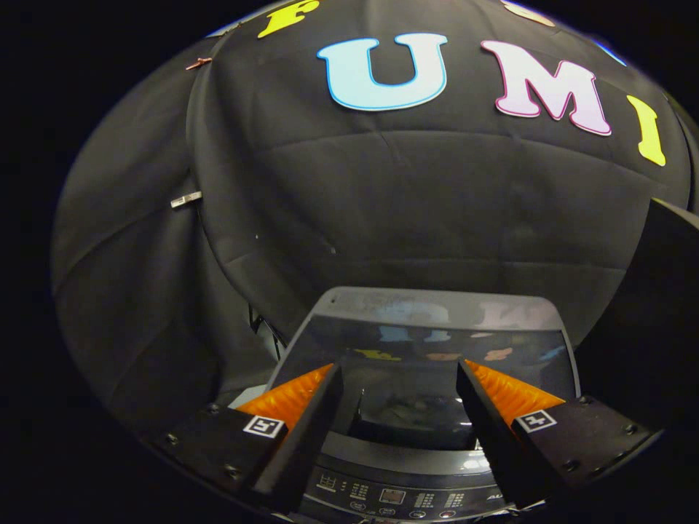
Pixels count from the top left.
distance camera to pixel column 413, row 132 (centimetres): 44.7
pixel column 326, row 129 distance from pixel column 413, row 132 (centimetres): 20.7
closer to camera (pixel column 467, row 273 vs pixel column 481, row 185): pixel column 481, row 185
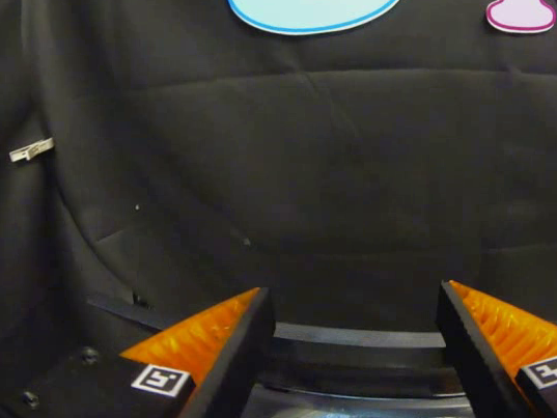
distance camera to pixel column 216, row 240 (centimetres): 69.9
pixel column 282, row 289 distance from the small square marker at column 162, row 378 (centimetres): 67.2
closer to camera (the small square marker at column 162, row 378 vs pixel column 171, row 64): small square marker at column 162, row 378
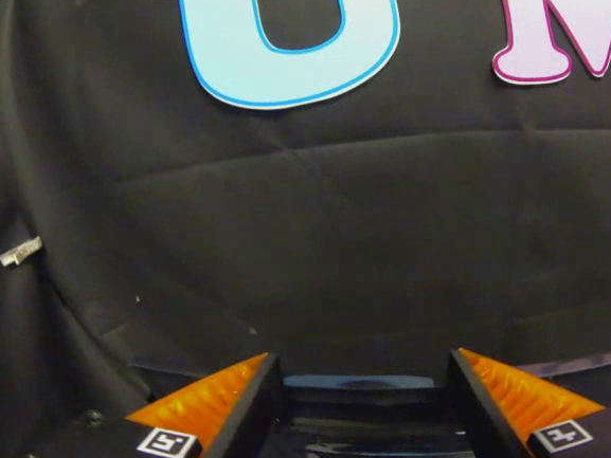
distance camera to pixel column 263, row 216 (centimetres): 49.6
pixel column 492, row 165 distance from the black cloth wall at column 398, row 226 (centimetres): 16.1
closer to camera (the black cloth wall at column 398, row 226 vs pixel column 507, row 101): pixel column 507, row 101
